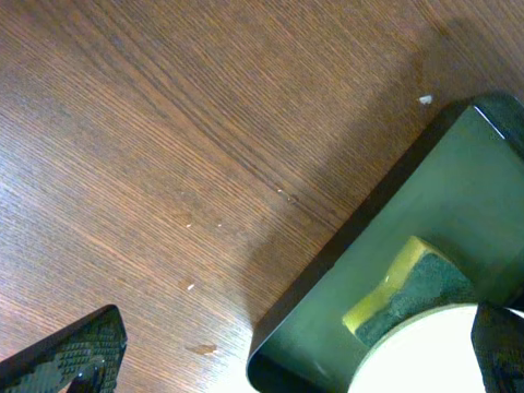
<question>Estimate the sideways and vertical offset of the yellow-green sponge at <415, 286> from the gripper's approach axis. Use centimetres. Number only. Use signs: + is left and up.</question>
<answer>(-8.9, -11.2)</answer>
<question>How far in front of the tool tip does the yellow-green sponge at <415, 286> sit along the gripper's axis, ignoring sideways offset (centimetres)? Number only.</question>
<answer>14.7</answer>
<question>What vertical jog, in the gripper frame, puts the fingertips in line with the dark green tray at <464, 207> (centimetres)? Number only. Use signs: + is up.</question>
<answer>-6.2</answer>
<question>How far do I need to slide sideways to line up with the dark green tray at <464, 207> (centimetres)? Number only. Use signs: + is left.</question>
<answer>-13.3</answer>
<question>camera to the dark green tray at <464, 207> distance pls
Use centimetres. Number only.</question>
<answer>28.8</answer>
